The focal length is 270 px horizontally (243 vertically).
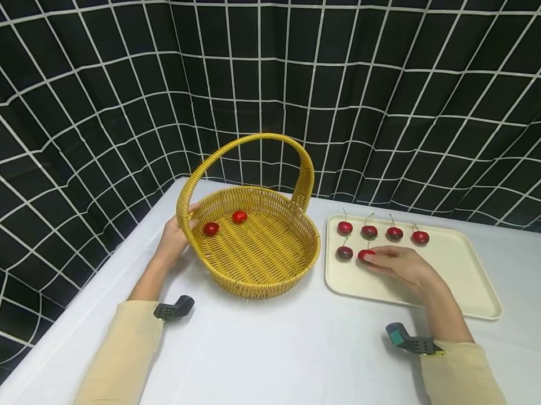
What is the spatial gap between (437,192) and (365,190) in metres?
0.154

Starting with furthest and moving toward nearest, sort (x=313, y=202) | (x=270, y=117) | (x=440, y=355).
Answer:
(x=313, y=202)
(x=270, y=117)
(x=440, y=355)

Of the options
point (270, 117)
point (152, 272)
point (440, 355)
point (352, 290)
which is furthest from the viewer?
point (270, 117)

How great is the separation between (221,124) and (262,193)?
19.8 cm

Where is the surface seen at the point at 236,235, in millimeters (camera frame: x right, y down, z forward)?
(-73, 80, 578)

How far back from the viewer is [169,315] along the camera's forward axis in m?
0.403

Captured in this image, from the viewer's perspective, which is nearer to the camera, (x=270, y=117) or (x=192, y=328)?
(x=192, y=328)

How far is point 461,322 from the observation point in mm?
370

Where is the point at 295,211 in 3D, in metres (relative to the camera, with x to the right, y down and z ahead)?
(0.052, 0.021, 0.567)

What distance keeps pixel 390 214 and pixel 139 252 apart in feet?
1.814

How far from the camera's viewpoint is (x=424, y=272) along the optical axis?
430 mm

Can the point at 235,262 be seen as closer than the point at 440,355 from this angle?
No

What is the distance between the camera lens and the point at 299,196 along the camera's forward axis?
0.534 m

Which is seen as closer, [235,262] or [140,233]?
[235,262]

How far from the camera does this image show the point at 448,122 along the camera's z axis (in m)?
0.512

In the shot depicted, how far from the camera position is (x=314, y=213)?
64.8cm

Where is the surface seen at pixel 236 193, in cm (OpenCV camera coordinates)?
(-7.8, -2.2, 60.4)

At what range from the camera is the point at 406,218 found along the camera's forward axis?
617 millimetres

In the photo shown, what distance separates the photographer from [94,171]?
0.550 metres

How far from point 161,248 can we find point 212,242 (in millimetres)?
122

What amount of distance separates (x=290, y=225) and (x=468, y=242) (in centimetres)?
37.5

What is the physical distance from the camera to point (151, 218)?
2.008ft

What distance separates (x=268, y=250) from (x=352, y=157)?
0.300 m
